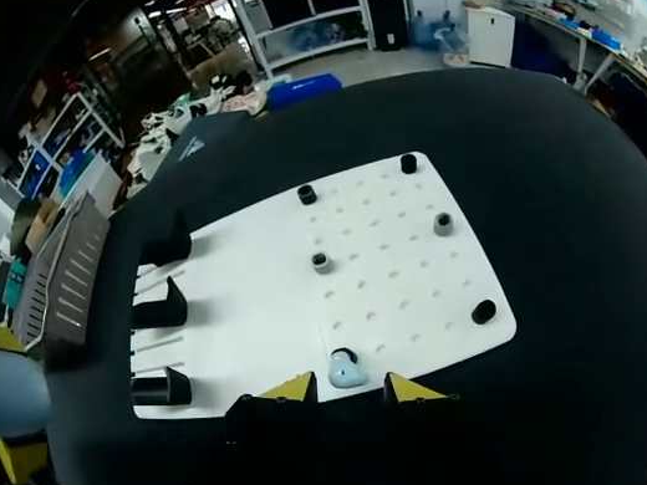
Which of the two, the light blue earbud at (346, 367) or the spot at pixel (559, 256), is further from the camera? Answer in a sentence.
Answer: Between the light blue earbud at (346, 367) and the spot at pixel (559, 256), the object deeper in the scene is the spot at pixel (559, 256).
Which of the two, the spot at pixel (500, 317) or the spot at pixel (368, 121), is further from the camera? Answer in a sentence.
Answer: Between the spot at pixel (500, 317) and the spot at pixel (368, 121), the object deeper in the scene is the spot at pixel (368, 121).
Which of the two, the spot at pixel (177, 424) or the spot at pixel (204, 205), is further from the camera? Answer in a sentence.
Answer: Between the spot at pixel (177, 424) and the spot at pixel (204, 205), the object deeper in the scene is the spot at pixel (204, 205).
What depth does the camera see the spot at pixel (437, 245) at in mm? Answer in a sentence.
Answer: The spot at pixel (437, 245) has a depth from the camera of 152 millimeters.
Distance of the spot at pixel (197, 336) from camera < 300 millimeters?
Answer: Yes.
